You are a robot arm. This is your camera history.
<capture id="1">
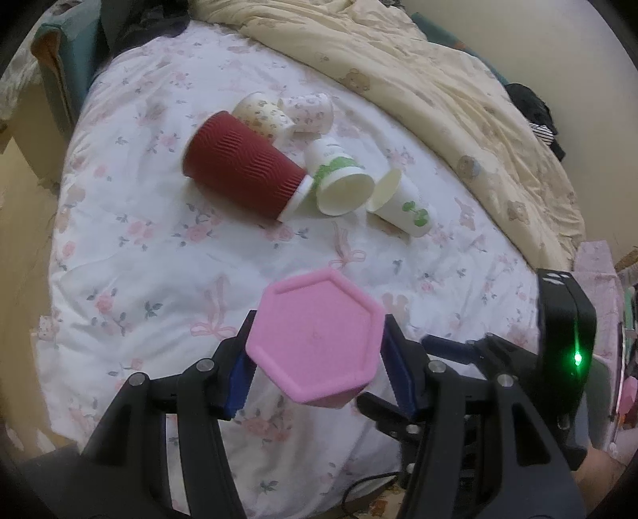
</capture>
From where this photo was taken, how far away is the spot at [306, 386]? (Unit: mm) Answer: about 79 mm
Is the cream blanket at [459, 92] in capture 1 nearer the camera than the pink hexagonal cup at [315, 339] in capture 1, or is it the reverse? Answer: the pink hexagonal cup
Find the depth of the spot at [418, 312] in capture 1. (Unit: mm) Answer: about 289 mm
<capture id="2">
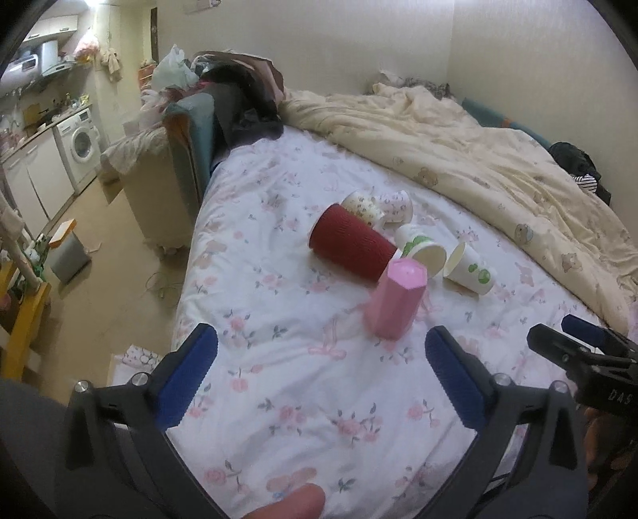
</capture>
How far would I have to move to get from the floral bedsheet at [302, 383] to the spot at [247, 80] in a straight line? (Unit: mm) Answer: about 1185 mm
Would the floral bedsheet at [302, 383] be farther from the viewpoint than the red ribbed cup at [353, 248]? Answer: nope
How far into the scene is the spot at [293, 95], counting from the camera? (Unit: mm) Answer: about 1030 mm
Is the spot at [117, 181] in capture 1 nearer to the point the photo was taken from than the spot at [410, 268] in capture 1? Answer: yep
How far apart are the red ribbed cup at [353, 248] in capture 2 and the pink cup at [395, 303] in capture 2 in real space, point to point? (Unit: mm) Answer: about 109 mm
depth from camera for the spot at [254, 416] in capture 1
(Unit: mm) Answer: about 183 mm
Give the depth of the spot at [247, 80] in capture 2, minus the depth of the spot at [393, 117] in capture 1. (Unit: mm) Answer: 447 mm
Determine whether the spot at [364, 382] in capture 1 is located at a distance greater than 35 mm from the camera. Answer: yep
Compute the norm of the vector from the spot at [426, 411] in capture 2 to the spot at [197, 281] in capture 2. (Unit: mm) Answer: about 349 mm
